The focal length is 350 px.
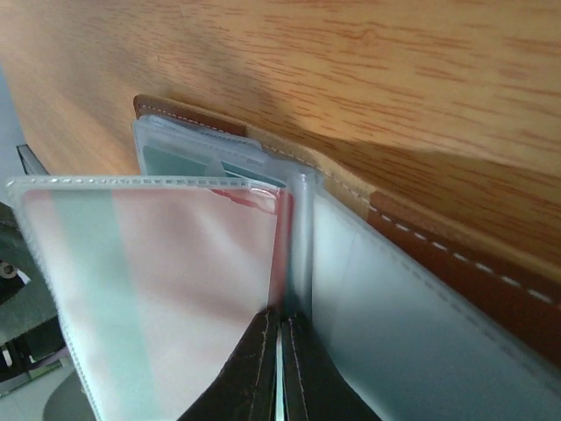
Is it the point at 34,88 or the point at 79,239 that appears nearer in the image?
the point at 79,239

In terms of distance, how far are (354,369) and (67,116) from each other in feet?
0.783

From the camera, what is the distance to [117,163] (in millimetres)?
181

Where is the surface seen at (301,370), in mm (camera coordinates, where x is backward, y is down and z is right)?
(-64, 30, 4)

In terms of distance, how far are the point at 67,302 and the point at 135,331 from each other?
2.1cm

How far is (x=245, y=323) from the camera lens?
0.325 ft

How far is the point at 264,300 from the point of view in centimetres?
9.4

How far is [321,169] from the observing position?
0.074 meters

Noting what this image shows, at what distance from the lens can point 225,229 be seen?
88mm

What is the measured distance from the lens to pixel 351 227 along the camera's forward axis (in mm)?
71

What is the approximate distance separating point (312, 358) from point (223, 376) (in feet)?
0.057

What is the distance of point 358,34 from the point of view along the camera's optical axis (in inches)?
2.31

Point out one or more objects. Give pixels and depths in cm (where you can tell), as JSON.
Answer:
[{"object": "clear sleeve", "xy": [61, 263]}, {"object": "pinkish card", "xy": [202, 289], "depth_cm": 9.7}]

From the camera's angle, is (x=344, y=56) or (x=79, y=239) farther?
(x=79, y=239)

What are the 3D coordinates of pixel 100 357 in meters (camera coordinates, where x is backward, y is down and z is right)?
(-0.109, 0.048, -0.057)

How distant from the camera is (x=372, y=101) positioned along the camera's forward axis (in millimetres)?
60

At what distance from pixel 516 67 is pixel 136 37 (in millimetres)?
119

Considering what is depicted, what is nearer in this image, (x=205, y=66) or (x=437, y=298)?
(x=437, y=298)
